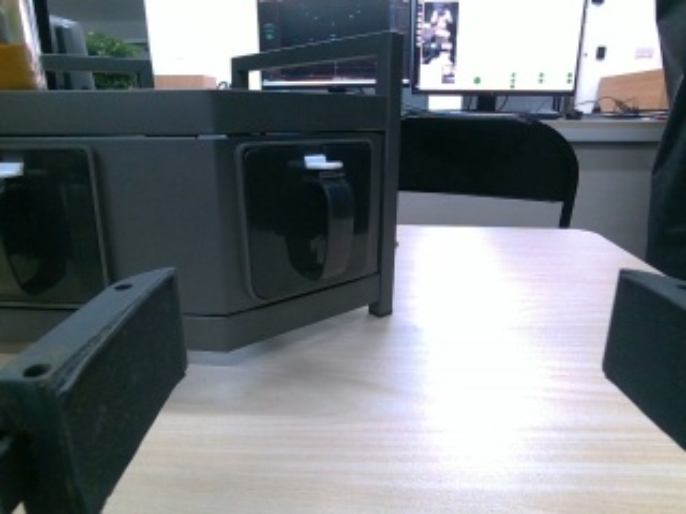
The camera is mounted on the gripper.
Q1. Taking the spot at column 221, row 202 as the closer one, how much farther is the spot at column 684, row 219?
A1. 3.4 feet

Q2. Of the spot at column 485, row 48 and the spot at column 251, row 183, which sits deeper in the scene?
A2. the spot at column 485, row 48

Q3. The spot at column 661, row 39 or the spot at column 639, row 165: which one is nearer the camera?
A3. the spot at column 661, row 39

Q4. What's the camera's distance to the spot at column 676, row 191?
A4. 4.0 feet

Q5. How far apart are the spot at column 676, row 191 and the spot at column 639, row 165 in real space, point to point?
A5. 1.0 feet

